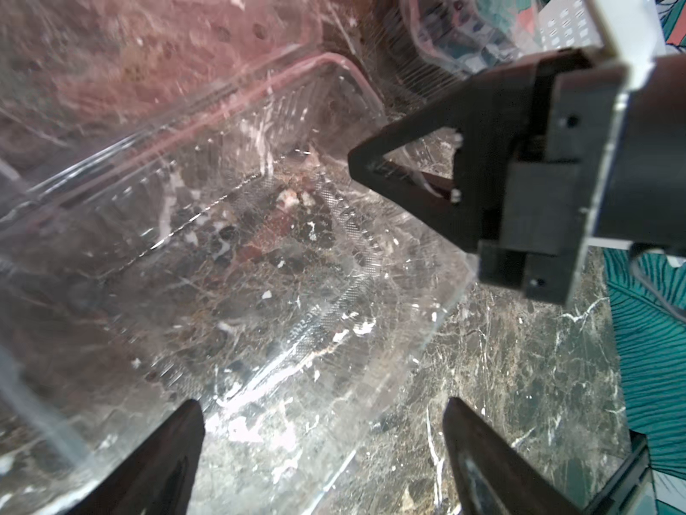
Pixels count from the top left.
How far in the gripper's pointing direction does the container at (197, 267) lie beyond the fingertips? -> 73 mm.
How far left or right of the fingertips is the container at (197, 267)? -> 66 mm left.
